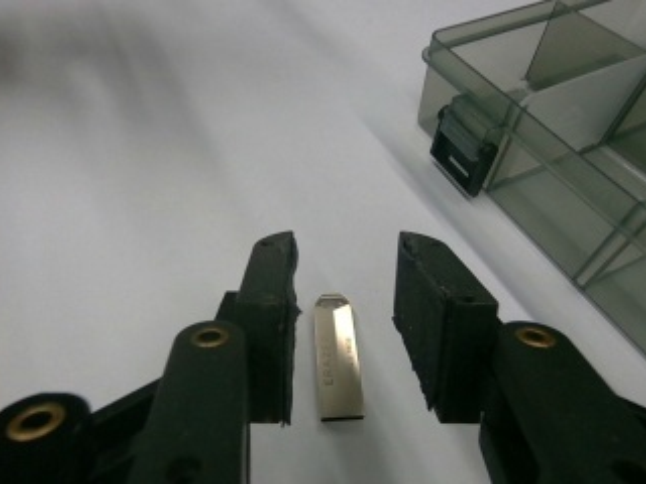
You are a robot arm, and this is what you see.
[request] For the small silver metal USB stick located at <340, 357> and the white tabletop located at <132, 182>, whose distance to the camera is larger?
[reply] The white tabletop
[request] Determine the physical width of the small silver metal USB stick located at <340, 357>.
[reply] 1.3 cm
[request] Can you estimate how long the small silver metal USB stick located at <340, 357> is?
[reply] 3.8 cm
